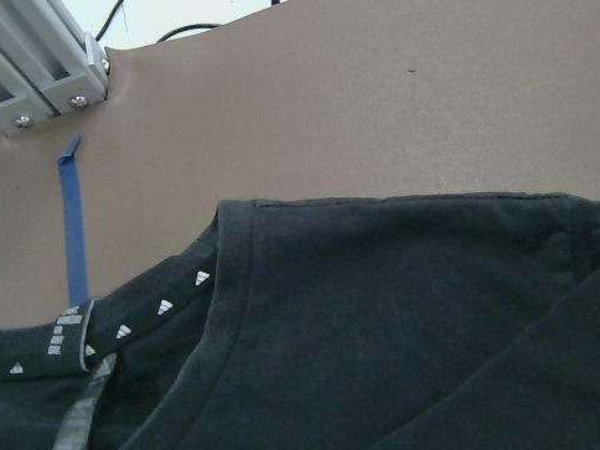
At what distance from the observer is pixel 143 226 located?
27.9 centimetres

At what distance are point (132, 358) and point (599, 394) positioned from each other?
17.4 cm

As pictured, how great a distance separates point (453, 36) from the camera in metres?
0.294

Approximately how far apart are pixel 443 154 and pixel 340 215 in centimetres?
6.1

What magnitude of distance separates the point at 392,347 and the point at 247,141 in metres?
0.128

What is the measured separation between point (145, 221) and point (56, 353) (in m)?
0.073

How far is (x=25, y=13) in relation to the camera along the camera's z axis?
0.847 ft

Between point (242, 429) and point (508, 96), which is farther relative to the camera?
point (508, 96)

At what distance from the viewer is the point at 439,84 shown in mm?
282

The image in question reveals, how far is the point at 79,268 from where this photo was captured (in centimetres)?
27.5

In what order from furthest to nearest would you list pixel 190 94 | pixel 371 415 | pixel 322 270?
pixel 190 94, pixel 322 270, pixel 371 415

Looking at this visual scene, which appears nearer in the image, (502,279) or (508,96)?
(502,279)

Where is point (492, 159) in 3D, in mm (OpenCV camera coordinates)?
(86, -30, 259)

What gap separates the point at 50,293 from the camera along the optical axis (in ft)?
0.894

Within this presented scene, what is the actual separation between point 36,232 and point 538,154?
24.5 centimetres

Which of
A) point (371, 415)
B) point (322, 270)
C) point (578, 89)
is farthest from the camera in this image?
point (578, 89)

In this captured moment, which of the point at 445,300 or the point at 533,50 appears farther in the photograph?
the point at 533,50

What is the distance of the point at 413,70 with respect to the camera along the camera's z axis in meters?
0.289

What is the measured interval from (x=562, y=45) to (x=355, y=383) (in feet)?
0.624

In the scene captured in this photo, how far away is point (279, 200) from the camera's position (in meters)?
0.271

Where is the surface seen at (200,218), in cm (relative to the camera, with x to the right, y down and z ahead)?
(-4.8, -0.3, 27.5)

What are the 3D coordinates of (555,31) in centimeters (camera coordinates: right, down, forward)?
(12.5, -9.5, 28.2)

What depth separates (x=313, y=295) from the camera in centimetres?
23.4
